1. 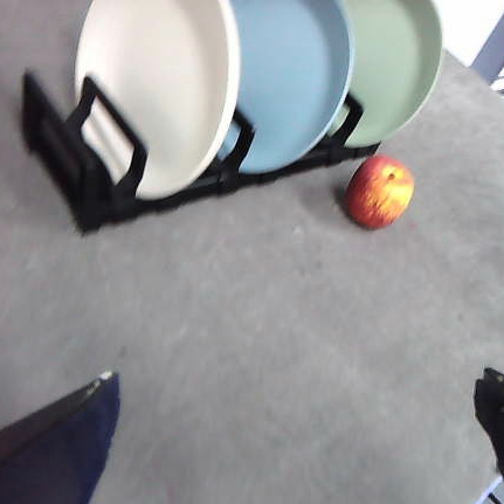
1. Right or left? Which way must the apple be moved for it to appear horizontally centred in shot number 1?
left
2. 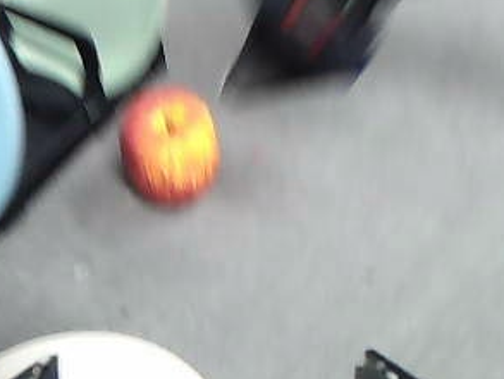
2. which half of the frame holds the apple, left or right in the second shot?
left
